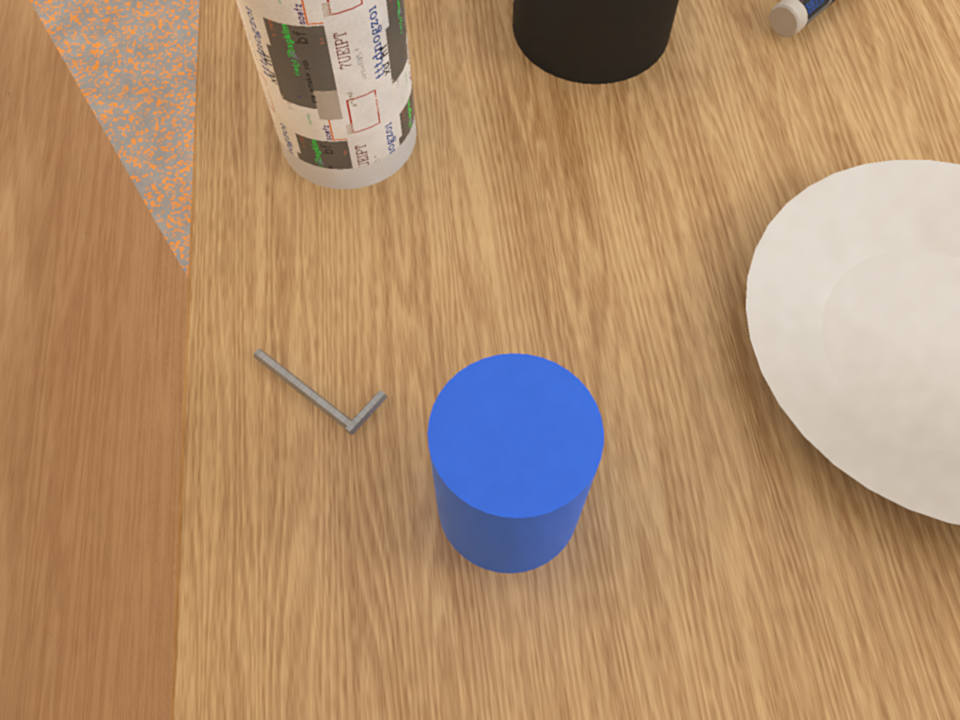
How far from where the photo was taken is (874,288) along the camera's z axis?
386mm

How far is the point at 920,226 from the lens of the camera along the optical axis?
39.5cm

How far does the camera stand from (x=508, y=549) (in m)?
0.301

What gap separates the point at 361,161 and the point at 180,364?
17.54 inches

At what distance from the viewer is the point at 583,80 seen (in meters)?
0.442

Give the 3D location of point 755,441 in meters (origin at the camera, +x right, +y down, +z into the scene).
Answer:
(0.114, 0.034, 0.358)

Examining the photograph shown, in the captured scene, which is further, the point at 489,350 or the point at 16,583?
the point at 16,583

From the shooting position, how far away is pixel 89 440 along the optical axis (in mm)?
561

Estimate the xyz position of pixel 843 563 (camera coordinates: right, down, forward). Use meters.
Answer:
(0.141, 0.079, 0.336)

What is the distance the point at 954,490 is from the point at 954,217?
0.440 ft

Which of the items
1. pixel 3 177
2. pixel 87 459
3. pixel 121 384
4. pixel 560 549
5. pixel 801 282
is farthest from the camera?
pixel 121 384

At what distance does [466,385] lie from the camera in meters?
0.285

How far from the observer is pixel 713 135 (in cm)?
43.0

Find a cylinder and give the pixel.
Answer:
(513,459)

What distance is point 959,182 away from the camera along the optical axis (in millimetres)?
394

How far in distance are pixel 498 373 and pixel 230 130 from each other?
0.227 metres

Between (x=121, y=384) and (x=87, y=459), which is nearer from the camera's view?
(x=87, y=459)

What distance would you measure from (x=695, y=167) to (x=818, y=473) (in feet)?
0.522
